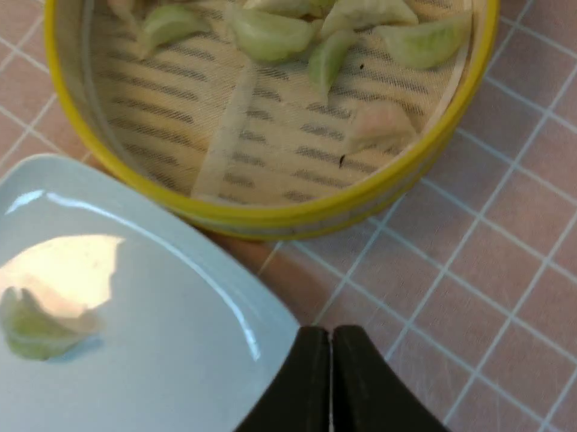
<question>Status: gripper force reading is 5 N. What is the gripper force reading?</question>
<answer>The gripper force reading is 5 N.</answer>
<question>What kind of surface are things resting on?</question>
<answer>A pinkish-brown tiled surface</answer>
<question>What distance separates the pinkish dumpling at x=381, y=123 from pixel x=249, y=148? Answer in a sentence.</question>
<answer>The vector from the pinkish dumpling at x=381, y=123 to pixel x=249, y=148 has a length of 0.080 meters.</answer>
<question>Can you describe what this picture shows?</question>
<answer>A dark gripper is over a pinkish tiled surface, near a pale plate with a green piece on it and a round yellow-rimmed basket holding several pale green, dumpling-like pieces.</answer>
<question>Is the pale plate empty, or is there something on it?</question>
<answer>It isn't empty; there is a greenish piece on it.</answer>
<question>Ranking pixel x=219, y=236 and pixel x=492, y=35 by distance from the camera, which comes out farther? Answer in a sentence.</question>
<answer>As for pixel x=219, y=236 and pixel x=492, y=35, the farther away is pixel x=219, y=236.</answer>
